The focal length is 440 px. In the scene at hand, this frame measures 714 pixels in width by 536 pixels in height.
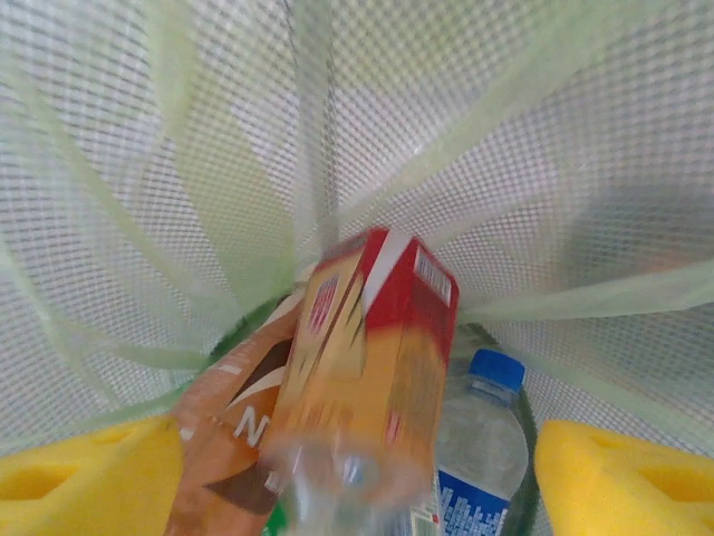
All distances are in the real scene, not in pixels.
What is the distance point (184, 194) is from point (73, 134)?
0.125 ft

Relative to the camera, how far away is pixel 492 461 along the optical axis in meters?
0.230

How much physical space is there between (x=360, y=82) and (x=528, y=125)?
46mm

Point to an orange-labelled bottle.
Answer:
(368, 357)

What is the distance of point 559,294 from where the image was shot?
0.175 meters

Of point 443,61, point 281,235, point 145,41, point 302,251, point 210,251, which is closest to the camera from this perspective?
point 145,41

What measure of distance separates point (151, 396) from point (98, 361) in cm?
5.4

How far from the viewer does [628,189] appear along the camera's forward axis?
0.375ft

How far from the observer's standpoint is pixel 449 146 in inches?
5.28

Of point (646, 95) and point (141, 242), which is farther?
point (141, 242)

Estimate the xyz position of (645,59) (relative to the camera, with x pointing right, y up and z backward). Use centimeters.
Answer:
(5.9, 4.3, -8.8)

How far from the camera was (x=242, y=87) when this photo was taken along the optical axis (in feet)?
0.356

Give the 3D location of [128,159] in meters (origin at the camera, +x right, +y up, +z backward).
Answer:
(-0.055, 0.027, -0.106)

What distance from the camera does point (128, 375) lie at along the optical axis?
0.183 meters

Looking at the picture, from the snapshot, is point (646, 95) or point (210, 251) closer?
point (646, 95)

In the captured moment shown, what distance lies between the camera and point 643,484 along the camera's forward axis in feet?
0.210

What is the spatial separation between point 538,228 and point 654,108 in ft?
0.208

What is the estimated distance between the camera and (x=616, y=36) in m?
0.088
